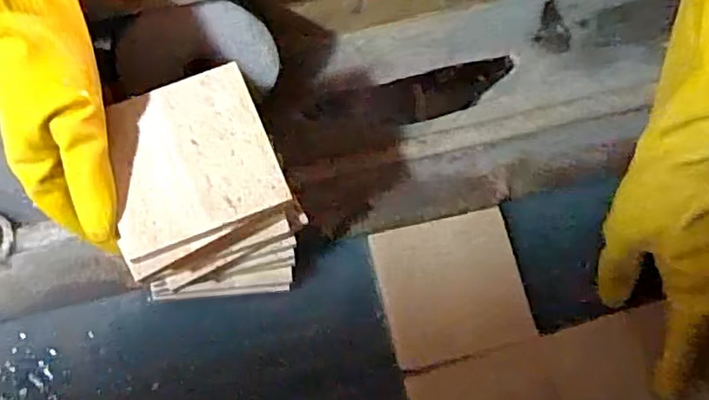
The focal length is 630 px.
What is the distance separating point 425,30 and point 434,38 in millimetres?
11

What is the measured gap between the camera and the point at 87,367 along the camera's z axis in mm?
427

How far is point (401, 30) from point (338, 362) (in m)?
0.276

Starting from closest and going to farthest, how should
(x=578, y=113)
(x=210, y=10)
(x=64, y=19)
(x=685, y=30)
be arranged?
(x=64, y=19) < (x=685, y=30) < (x=210, y=10) < (x=578, y=113)

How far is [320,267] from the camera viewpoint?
0.467m

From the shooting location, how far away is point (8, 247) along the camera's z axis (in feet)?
1.456

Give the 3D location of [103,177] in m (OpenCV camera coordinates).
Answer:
(-0.140, -0.013, 0.339)

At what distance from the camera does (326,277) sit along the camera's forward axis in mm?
464

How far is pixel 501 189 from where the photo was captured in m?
0.477

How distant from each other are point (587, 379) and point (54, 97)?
38.6 cm

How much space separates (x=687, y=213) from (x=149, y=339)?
358 millimetres

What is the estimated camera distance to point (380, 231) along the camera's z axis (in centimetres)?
46.5

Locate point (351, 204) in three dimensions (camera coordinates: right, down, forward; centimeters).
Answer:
(-0.3, 0.3, 47.6)

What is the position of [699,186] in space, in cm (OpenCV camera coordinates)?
(19.6, -0.7, 38.0)

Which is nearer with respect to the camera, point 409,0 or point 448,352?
point 448,352

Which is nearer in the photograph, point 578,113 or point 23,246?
point 23,246

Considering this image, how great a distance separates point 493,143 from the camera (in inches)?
19.47

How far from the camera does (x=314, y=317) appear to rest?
1.496 feet

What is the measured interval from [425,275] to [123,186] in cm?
22.2

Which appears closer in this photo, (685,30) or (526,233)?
(685,30)

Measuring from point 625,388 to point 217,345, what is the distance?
287mm

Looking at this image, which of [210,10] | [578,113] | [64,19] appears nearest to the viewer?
[64,19]

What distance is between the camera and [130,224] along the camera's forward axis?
345 mm
